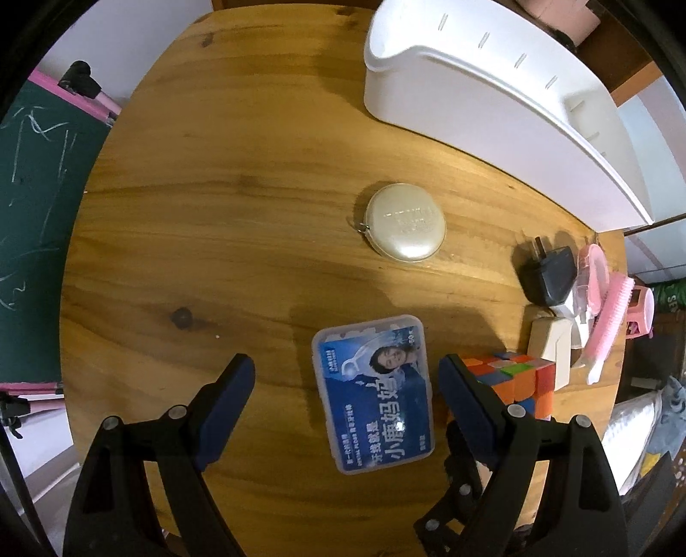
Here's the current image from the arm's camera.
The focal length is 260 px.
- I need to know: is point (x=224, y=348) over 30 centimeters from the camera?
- no
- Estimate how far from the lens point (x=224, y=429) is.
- approx. 7.7 centimeters
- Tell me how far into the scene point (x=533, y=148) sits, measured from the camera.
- approx. 13.3 centimeters
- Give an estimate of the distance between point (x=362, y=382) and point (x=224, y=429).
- approx. 7.0 centimeters
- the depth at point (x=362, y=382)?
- approx. 12.5 centimeters
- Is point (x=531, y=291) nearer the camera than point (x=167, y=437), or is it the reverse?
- point (x=167, y=437)
